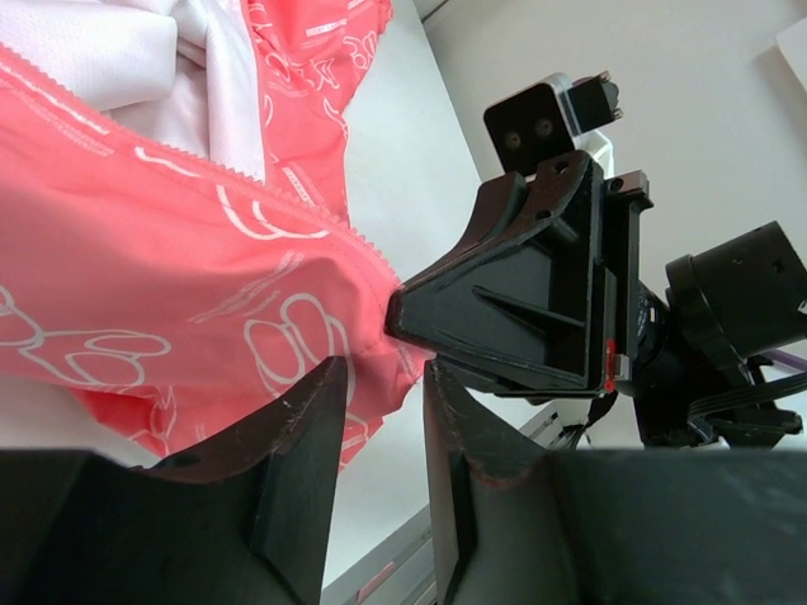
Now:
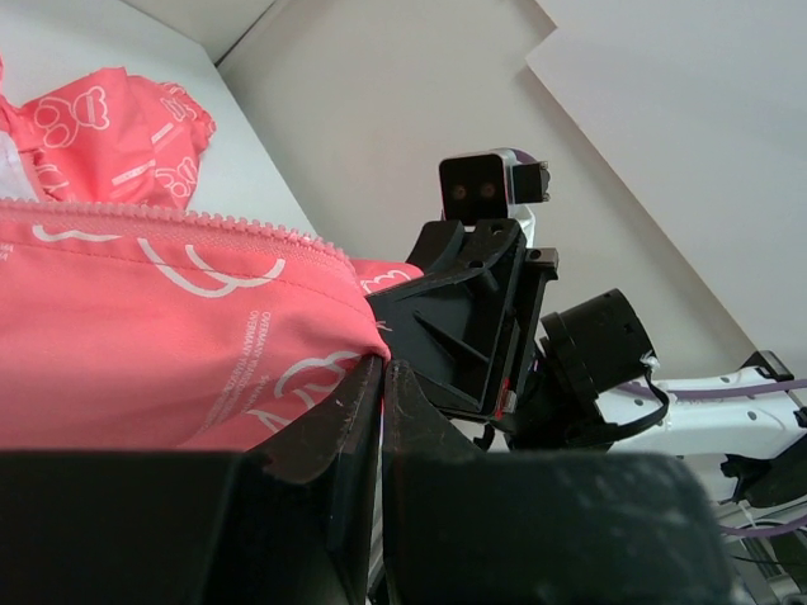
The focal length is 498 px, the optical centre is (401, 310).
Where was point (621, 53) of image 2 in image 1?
out of view
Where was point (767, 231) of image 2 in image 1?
out of view
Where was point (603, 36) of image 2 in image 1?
out of view
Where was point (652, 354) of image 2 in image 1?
moved
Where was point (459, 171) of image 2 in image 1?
moved
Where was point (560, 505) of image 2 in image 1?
on the gripper
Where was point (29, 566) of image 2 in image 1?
on the gripper
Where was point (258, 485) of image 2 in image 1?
on the gripper
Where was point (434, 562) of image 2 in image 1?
on the gripper
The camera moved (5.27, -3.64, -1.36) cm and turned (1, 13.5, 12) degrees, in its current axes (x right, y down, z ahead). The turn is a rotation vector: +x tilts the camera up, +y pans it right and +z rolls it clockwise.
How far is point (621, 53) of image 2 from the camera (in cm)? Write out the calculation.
In image 1: out of view, so can't triangulate
Estimated depth ~ 66.4 cm
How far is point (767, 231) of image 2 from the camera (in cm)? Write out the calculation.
In image 1: out of view, so can't triangulate
Estimated depth ~ 63.7 cm
